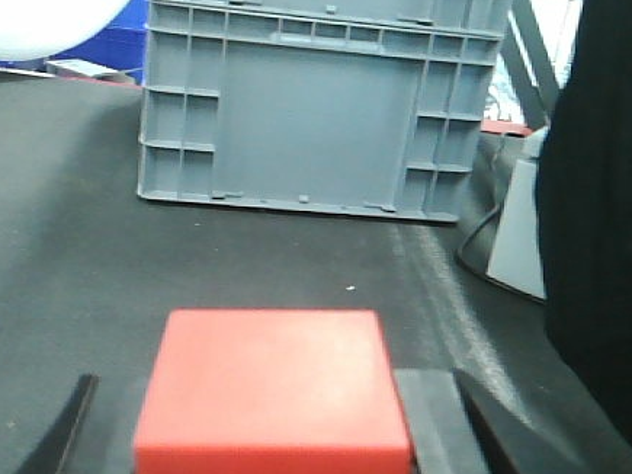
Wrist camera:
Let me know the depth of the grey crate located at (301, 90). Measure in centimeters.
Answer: 80.9 centimeters.
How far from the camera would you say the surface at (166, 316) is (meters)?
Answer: 0.604 meters.
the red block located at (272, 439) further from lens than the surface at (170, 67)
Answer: No.
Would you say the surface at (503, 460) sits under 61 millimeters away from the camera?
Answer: No.
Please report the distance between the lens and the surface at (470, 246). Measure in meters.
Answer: 0.839 meters.
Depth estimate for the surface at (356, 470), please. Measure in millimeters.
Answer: 86 millimeters.
